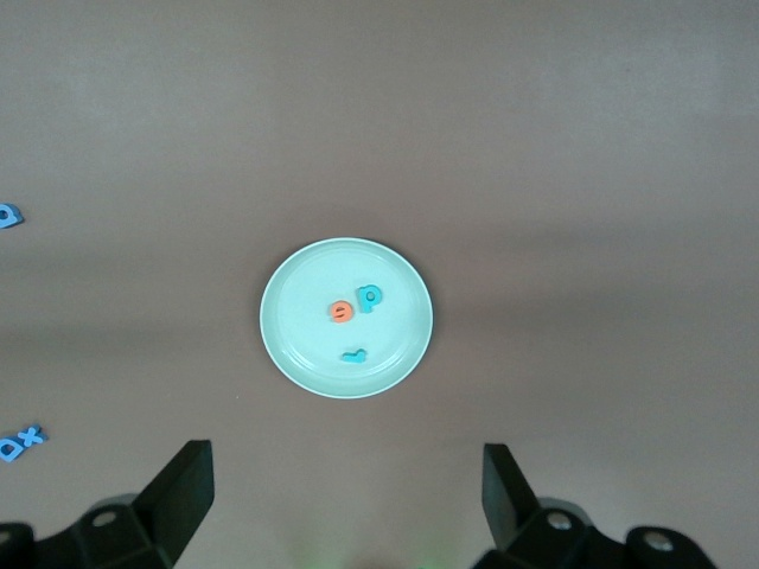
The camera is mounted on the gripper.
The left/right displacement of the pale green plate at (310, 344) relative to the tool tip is 0.073 metres left.
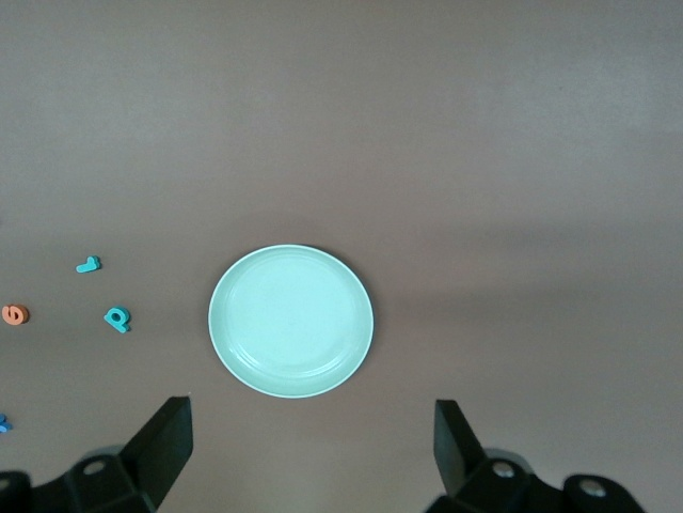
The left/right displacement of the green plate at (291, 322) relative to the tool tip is 0.051 metres left.
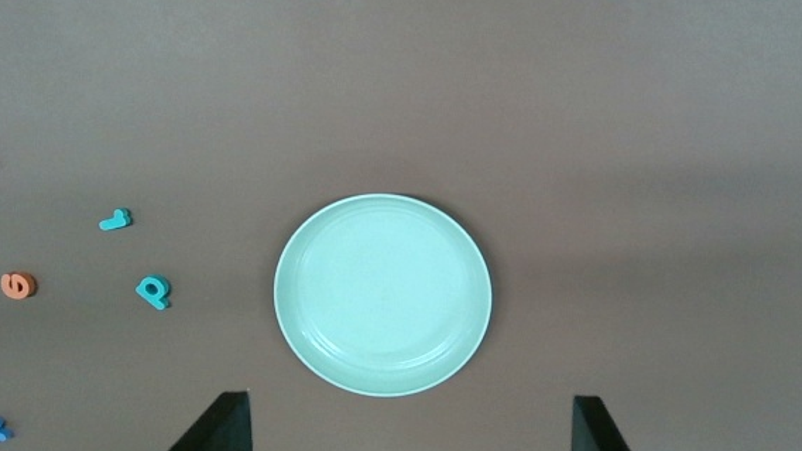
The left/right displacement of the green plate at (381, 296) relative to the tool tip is 0.053 metres left.
